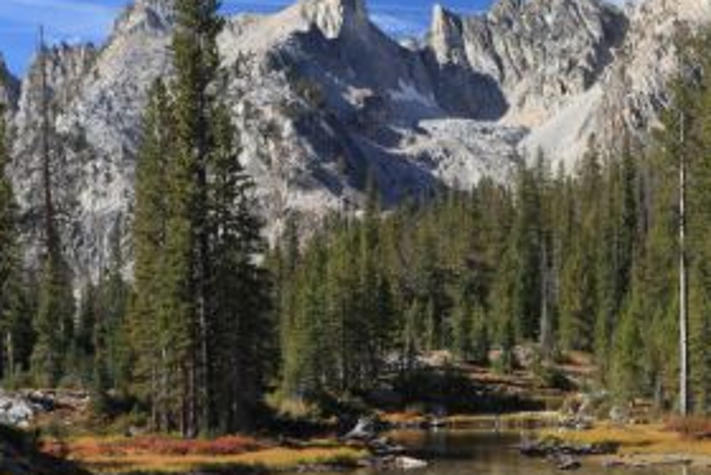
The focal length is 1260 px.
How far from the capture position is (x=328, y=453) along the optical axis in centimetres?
5125

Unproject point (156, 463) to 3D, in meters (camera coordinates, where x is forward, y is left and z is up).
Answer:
(48.01, 7.65, -8.67)

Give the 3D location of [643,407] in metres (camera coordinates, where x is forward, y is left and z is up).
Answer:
(75.90, -17.49, -10.32)

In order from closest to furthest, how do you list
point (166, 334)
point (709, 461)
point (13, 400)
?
1. point (709, 461)
2. point (166, 334)
3. point (13, 400)

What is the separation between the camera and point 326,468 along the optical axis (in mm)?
49228

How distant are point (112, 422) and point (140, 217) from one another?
11.3 m

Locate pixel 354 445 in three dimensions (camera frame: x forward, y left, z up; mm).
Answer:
(55908, 58, -9303)

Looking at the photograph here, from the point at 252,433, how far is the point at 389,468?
41.2 feet

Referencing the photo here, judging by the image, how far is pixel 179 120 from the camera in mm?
60120

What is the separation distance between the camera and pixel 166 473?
46058 mm

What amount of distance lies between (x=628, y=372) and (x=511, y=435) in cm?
1089

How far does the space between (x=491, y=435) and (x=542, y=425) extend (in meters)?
8.29

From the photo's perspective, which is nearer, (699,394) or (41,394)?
(699,394)

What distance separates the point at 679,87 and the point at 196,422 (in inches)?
1239

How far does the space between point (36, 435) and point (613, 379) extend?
38.4 meters

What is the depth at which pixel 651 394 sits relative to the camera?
3112 inches

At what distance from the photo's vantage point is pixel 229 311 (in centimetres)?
6084

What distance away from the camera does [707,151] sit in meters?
62.1

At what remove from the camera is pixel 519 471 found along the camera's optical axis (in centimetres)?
4677

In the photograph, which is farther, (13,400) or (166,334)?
(13,400)

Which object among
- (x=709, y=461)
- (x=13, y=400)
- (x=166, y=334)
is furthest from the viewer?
(x=13, y=400)

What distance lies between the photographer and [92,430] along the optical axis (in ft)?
209

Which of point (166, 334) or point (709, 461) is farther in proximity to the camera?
point (166, 334)
